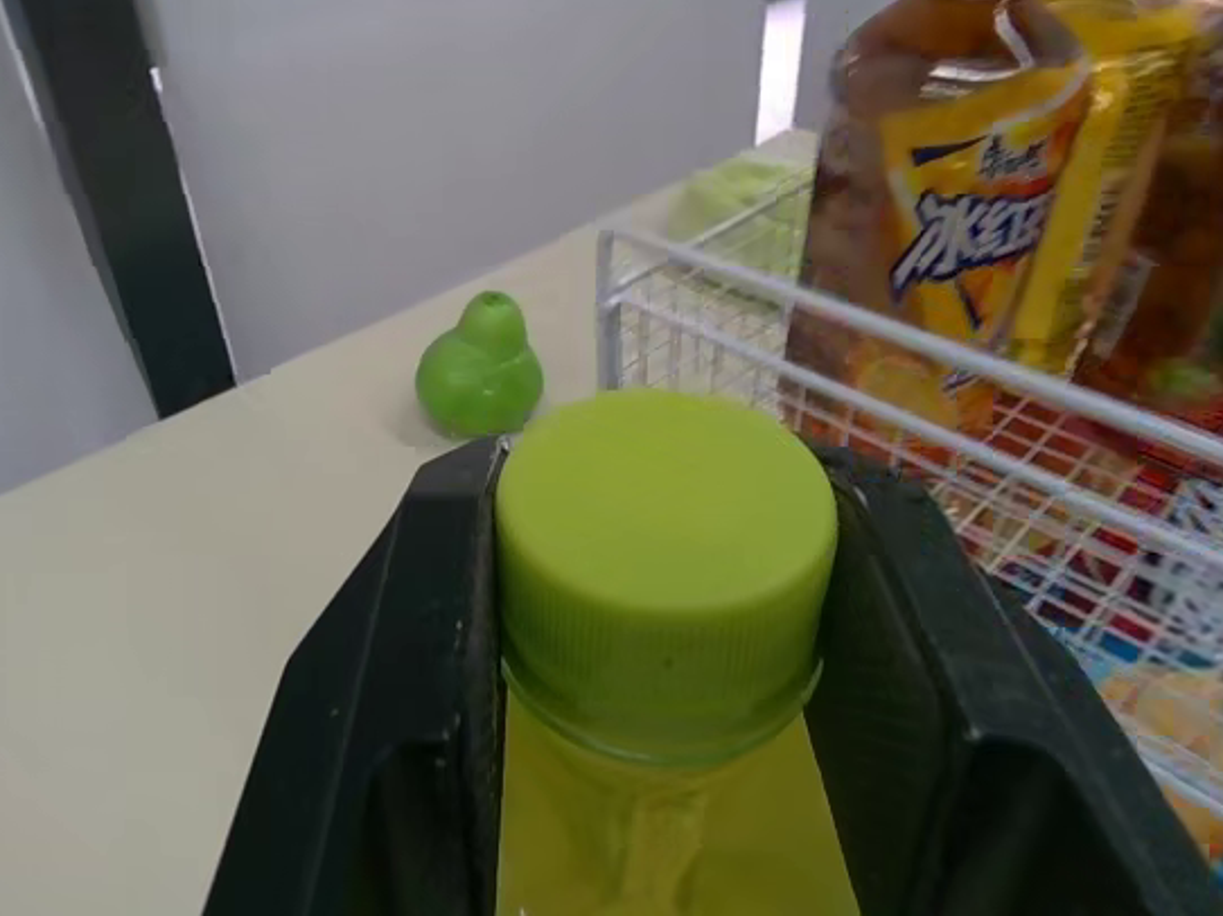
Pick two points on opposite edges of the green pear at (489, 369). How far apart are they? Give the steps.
Physical size ≈ 7.5 cm
Opposite edges: (438, 427), (524, 332)
Size in the image = sqrt((524 - 438)^2 + (427 - 332)^2) = 128 px
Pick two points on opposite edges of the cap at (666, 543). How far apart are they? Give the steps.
Physical size ≈ 3.6 cm
Opposite edges: (666, 393), (666, 761)
Size in the image = 761 - 393 = 368 px
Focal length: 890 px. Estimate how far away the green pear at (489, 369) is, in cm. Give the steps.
Depth = focal length * physical size / size in the image = 890 * 7.5 / 128 = 52.1 cm
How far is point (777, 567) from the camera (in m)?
0.07
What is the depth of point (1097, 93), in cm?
22.5
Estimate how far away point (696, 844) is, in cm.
8.9
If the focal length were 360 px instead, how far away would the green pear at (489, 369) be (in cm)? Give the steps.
Depth = focal length * physical size / size in the image = 360 * 7.5 / 128 = 21.1 cm
